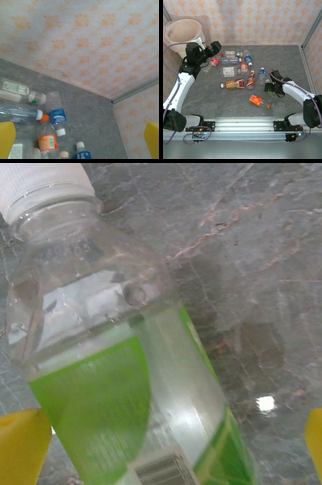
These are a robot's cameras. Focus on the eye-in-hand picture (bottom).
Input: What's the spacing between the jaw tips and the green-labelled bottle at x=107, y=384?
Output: 3.4 cm
